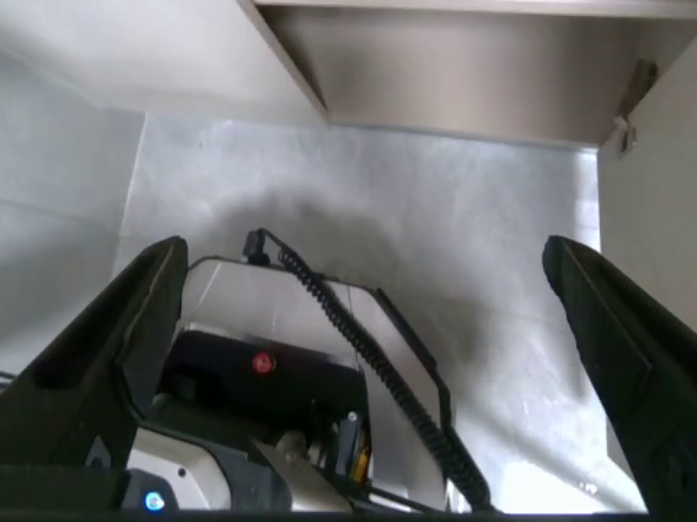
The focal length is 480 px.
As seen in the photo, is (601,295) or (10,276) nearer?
(601,295)

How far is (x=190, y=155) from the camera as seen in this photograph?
90.9 cm

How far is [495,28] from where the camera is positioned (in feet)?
2.17

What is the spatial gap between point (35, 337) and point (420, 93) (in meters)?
0.74

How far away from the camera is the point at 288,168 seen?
33.72 inches

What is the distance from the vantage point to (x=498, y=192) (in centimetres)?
76.1

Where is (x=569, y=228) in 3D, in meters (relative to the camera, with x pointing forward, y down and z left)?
(0.731, -0.050, -0.337)

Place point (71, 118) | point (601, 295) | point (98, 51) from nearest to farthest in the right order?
1. point (601, 295)
2. point (98, 51)
3. point (71, 118)

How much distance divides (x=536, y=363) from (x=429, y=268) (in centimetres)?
21.4

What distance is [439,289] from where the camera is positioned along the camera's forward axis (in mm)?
767

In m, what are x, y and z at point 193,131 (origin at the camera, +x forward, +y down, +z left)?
(0.910, -0.253, 0.301)

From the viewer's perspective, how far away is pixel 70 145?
0.78 metres

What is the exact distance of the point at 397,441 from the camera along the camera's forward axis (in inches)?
21.03

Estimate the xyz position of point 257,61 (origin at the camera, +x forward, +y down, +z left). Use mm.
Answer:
(532, -227, 103)

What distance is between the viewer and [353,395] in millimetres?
542

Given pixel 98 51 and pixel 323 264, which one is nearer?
pixel 98 51

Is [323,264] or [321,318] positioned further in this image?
[323,264]

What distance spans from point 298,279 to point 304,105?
249 millimetres

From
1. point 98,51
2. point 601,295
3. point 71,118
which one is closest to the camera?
point 601,295

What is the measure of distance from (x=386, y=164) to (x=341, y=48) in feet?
0.65

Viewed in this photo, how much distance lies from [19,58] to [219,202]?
37.3 centimetres

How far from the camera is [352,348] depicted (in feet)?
1.79

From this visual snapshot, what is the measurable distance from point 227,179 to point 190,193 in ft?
0.27
